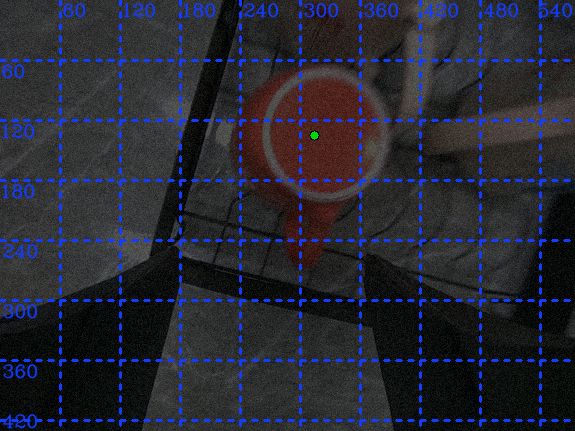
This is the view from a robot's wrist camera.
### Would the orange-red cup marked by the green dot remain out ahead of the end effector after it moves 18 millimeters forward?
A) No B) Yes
B

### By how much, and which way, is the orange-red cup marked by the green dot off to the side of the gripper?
18 millimeters right

